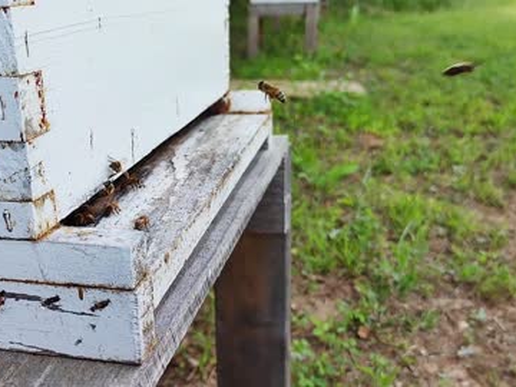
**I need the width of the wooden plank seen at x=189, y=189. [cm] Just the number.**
5.7

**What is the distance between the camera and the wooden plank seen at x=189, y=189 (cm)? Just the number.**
74.7

